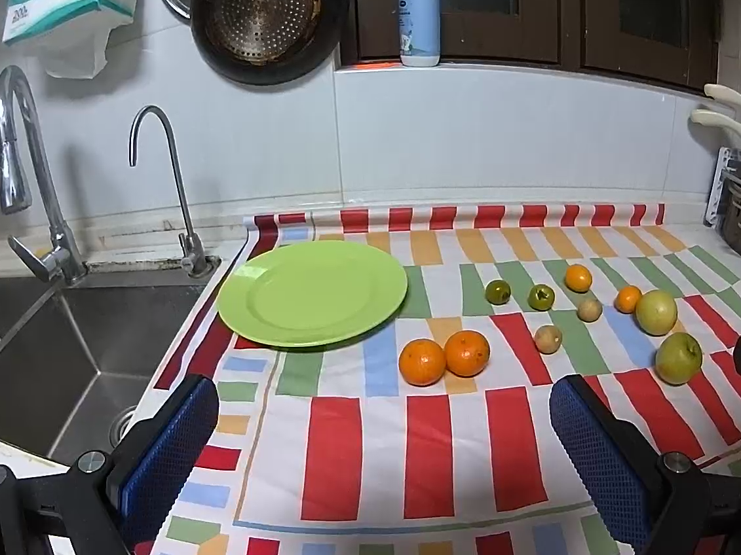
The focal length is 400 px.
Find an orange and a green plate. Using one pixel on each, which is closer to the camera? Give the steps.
Orange: at (422, 362), depth ~ 32.9 cm
Green plate: at (317, 292), depth ~ 47.1 cm
Depths: 32.9 < 47.1
Closer: orange
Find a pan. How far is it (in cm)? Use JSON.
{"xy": [266, 35], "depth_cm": 45.6}
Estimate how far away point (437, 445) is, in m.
0.283
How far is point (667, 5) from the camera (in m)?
0.507
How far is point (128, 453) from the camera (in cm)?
6.6
